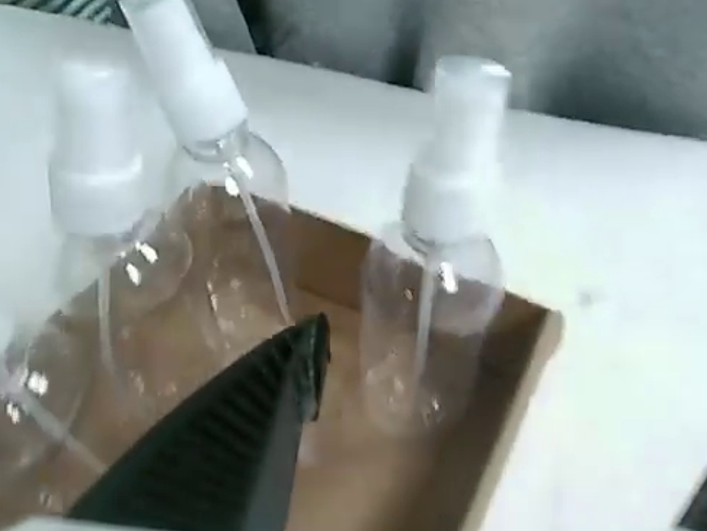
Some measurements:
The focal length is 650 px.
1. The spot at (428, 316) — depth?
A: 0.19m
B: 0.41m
A
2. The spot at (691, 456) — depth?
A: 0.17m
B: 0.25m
B
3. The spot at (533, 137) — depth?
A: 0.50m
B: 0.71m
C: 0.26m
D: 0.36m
D
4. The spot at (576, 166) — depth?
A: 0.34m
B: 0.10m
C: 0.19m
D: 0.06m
A
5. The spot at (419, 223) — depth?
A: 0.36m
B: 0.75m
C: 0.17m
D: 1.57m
C
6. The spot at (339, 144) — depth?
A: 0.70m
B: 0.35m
B
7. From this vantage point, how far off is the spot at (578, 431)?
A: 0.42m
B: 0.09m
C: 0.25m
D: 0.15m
C
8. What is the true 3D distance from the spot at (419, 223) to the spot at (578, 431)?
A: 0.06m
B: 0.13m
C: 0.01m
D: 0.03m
B
